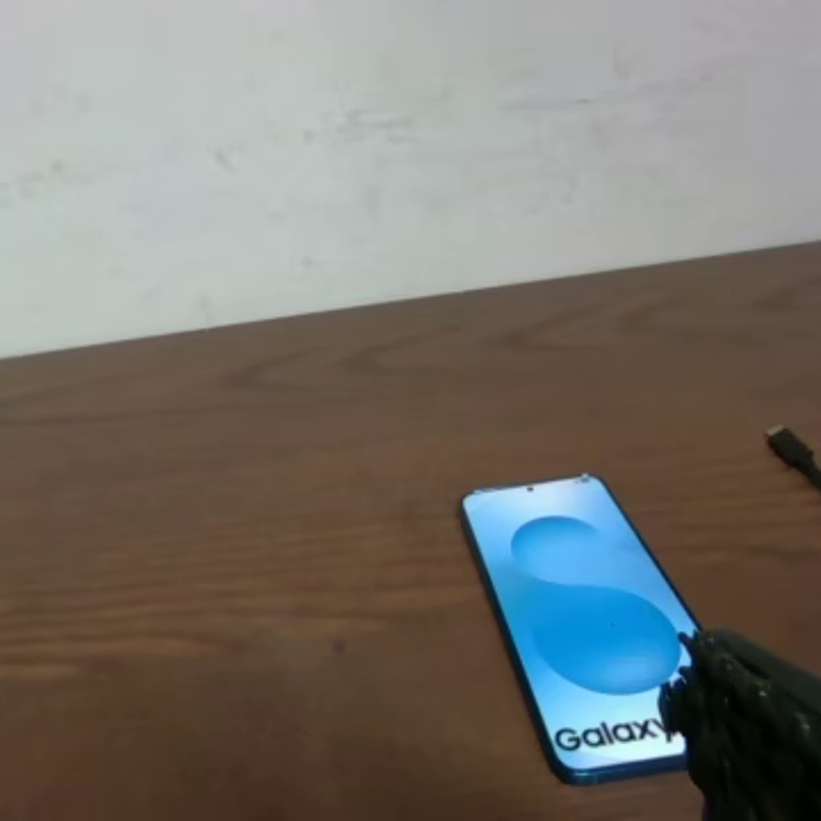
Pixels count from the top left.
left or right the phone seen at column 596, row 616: right
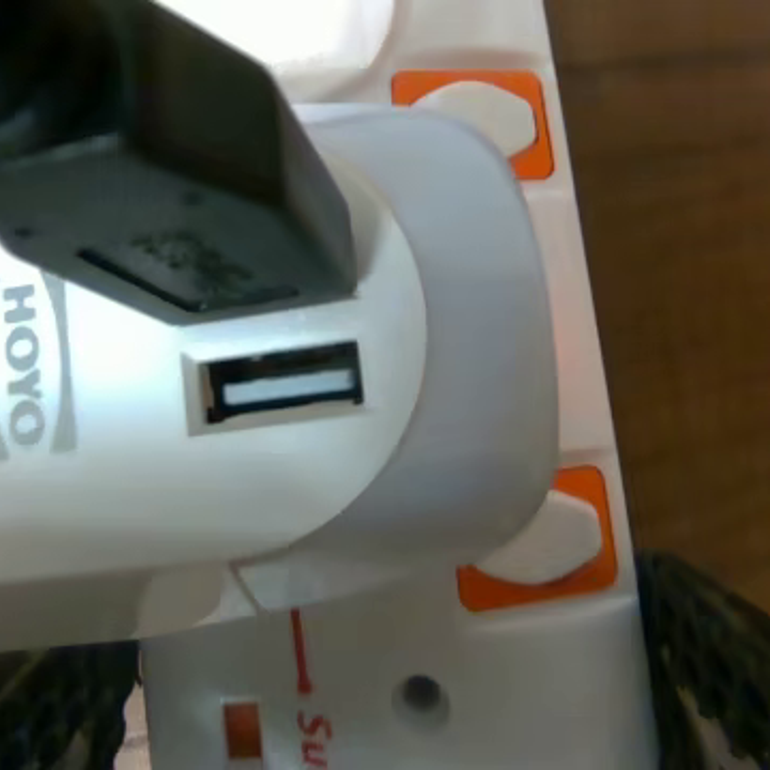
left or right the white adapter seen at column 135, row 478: left
